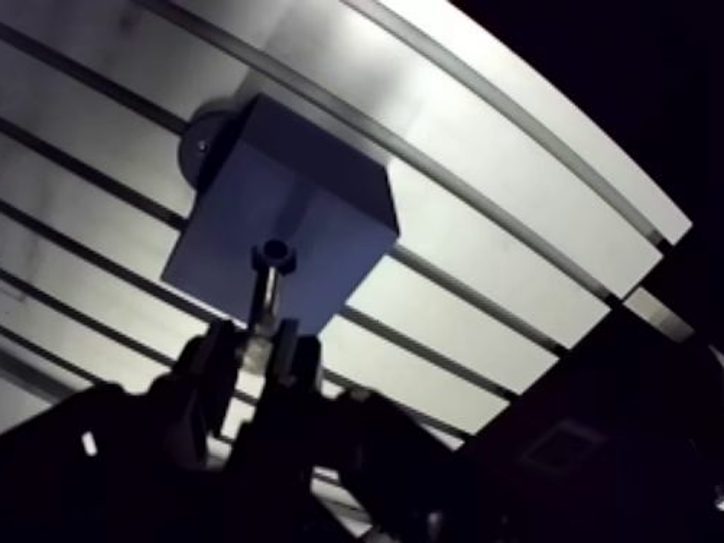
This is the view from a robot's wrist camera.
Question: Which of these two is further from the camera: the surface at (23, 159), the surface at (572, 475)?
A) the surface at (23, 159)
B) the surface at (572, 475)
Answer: B) the surface at (572, 475)

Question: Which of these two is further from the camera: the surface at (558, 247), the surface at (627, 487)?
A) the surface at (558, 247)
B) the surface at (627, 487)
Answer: B) the surface at (627, 487)

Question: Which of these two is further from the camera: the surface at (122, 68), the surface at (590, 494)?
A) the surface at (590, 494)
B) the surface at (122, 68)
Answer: A) the surface at (590, 494)

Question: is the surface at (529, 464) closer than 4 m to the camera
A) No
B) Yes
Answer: B) Yes

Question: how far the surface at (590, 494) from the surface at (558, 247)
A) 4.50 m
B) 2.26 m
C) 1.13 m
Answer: B) 2.26 m

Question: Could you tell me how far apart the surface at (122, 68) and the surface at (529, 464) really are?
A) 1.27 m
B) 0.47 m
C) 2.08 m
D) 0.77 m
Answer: C) 2.08 m

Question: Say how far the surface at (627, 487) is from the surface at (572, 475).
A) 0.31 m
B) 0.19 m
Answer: A) 0.31 m

